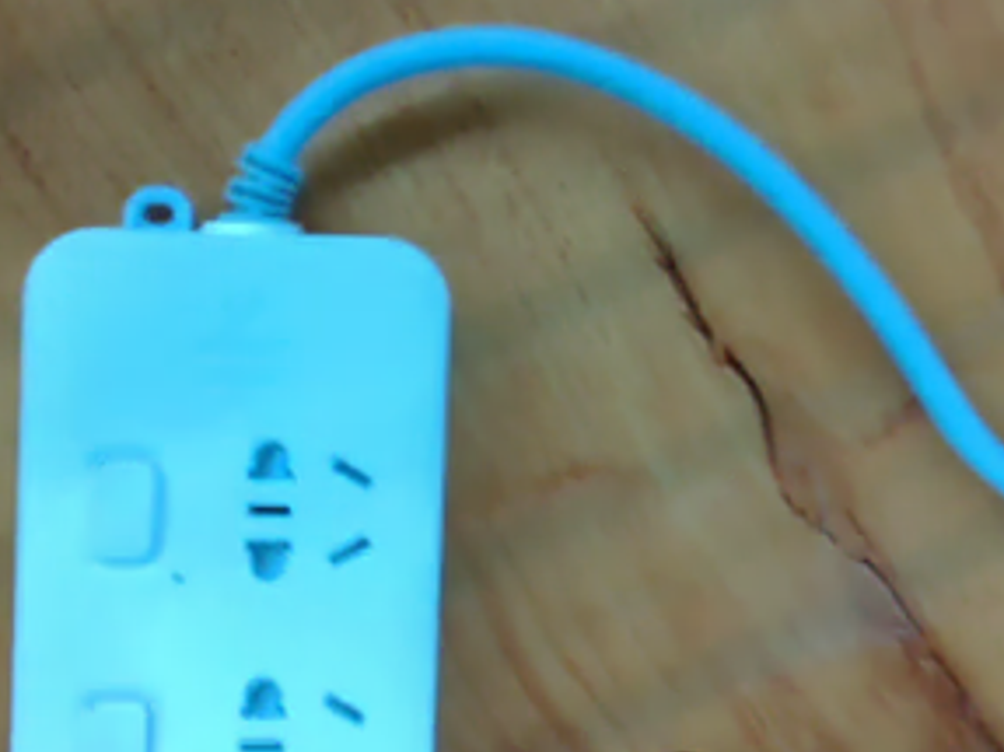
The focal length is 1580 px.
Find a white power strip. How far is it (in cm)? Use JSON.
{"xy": [239, 348], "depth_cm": 27.6}
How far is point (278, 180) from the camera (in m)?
0.288
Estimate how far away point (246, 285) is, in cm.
27.5
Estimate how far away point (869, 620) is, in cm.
31.8
